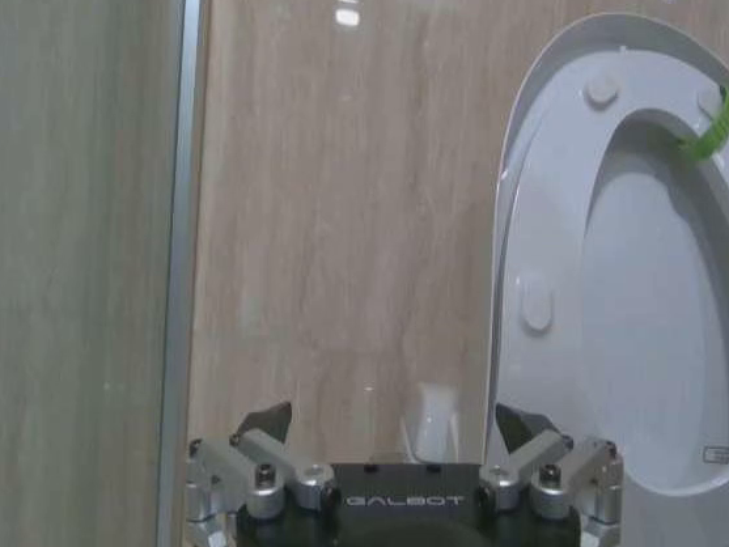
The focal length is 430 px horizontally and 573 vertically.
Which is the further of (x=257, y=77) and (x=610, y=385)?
(x=257, y=77)

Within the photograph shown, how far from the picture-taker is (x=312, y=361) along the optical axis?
736mm

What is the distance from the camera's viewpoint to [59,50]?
2.269ft

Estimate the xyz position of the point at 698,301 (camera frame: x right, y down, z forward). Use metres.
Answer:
(0.399, 0.025, 0.493)

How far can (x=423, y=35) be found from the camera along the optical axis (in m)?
0.743

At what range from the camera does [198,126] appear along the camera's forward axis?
689 millimetres

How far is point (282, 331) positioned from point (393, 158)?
29.7 cm

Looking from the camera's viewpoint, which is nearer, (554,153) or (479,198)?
(554,153)

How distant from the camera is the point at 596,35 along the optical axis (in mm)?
510

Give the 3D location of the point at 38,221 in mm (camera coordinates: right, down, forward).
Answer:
(-518, -61, 688)

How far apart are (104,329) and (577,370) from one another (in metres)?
0.719

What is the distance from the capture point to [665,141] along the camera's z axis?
1.599 feet

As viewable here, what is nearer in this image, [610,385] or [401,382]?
[610,385]

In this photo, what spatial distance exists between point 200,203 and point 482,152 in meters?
0.492

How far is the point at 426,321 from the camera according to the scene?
760mm

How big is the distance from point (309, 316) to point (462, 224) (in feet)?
0.980

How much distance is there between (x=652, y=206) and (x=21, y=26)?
3.072 feet

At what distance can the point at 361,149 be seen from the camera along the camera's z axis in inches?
29.39

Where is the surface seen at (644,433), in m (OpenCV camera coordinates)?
(0.329, 0.142, 0.485)

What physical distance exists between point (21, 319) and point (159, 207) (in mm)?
246

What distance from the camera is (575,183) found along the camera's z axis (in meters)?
0.450
